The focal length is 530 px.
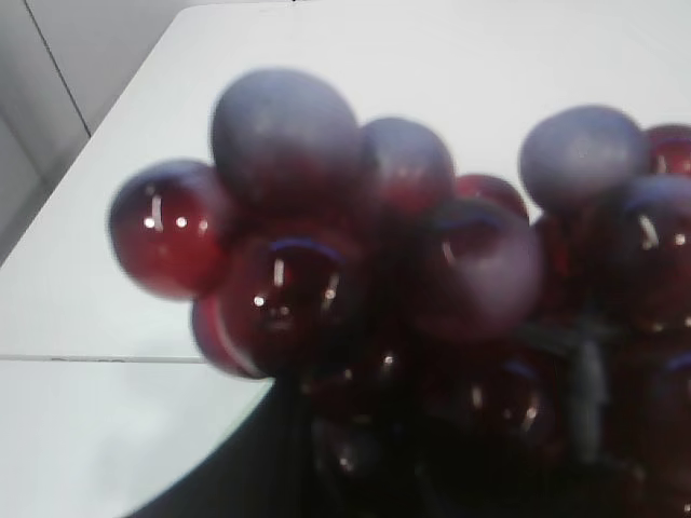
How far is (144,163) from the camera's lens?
51.2cm

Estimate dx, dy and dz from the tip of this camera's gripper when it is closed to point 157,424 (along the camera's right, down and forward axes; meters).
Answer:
(-0.116, 0.078, 0.202)

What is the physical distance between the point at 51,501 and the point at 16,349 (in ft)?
0.392

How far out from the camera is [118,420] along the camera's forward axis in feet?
1.068

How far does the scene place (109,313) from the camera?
385mm

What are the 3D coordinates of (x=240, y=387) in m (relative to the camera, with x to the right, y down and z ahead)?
(-0.067, 0.092, 0.335)

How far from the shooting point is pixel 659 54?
59.3 centimetres

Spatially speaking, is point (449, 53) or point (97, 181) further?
point (449, 53)

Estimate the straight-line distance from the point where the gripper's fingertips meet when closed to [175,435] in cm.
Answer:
23.7

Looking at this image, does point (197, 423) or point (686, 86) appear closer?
point (197, 423)

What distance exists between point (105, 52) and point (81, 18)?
5.6 cm

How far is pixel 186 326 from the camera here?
37.2cm

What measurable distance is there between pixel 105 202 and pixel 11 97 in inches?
23.45

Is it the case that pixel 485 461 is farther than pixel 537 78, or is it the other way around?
pixel 537 78

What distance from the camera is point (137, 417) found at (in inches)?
12.85

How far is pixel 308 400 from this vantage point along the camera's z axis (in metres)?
0.092

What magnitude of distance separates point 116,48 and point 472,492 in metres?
0.917

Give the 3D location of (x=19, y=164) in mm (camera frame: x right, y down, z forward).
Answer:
(-581, -138, 954)

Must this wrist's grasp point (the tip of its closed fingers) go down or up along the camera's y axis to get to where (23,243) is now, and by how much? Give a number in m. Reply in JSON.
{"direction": "up", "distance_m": 0.030}

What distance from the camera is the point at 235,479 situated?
70mm

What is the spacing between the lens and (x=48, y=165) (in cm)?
100.8

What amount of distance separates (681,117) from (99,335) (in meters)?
0.540

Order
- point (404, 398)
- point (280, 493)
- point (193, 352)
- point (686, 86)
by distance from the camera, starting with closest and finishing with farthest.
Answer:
point (280, 493) < point (404, 398) < point (193, 352) < point (686, 86)

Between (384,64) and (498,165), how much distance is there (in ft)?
0.727

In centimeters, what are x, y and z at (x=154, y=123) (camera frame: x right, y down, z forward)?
(-20.1, -12.5, 56.2)

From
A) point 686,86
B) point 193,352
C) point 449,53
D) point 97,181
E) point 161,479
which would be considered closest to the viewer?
point 161,479

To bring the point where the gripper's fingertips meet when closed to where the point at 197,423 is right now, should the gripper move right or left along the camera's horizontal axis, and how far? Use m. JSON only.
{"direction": "left", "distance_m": 0.092}
